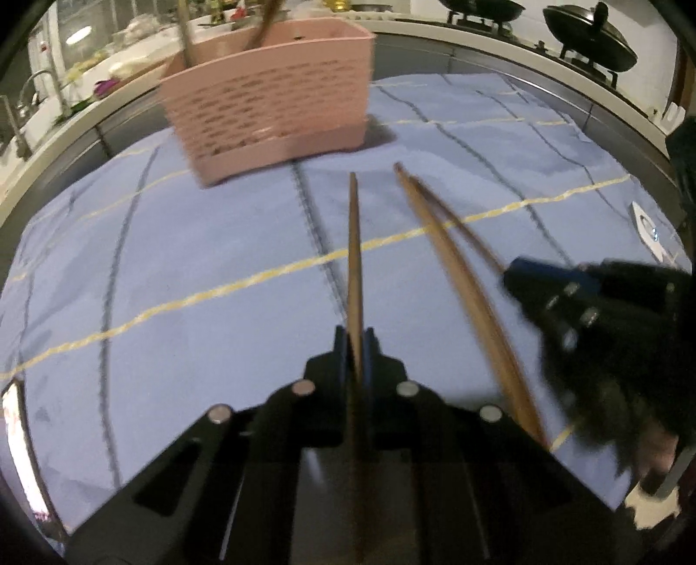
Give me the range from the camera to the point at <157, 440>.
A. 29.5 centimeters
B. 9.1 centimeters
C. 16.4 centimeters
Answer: B
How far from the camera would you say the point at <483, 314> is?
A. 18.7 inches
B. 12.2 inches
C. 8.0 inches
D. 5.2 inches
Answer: D
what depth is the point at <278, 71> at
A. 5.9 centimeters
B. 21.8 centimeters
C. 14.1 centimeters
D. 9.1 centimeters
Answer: C
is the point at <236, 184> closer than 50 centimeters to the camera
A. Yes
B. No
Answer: A
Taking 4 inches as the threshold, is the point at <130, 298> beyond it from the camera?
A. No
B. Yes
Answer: B
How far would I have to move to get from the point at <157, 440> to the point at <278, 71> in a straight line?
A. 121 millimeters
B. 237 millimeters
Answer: B
